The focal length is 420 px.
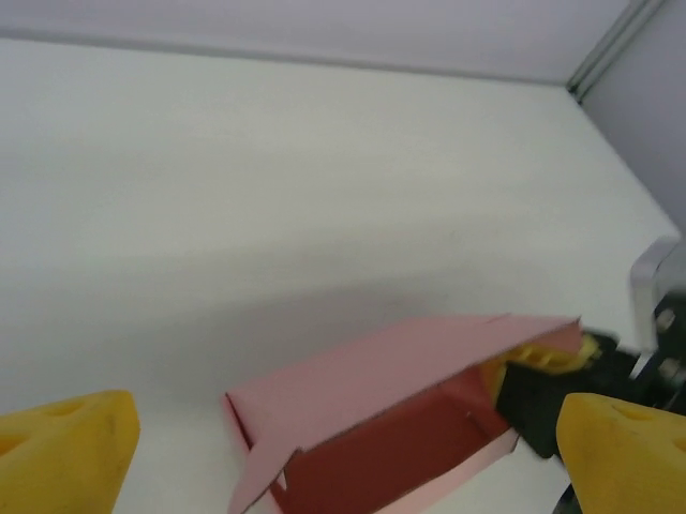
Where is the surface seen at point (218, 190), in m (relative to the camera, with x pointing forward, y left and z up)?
(0.376, 0.109, 0.060)

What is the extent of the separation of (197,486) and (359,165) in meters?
0.321

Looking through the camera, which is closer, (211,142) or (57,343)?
(57,343)

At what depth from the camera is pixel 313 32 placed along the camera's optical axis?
0.516 m

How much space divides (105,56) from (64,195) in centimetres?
19.1

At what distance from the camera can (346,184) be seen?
42.1 centimetres

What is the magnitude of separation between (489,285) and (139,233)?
0.311 meters

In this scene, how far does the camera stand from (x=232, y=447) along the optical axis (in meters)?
0.267

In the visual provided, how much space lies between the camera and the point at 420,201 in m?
0.436

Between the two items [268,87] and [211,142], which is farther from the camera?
[268,87]

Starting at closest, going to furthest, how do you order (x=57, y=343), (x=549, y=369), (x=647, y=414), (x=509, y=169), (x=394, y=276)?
(x=647, y=414) < (x=549, y=369) < (x=57, y=343) < (x=394, y=276) < (x=509, y=169)

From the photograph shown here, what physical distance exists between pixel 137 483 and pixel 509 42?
2.203ft

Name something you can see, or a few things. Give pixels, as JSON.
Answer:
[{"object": "single pink paper box", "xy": [375, 375]}]

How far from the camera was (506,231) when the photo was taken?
44.5cm

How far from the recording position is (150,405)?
0.881ft

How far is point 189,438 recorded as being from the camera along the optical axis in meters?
0.264

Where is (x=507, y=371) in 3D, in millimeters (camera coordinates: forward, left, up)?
(209, -84, -57)

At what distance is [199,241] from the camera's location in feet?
1.125
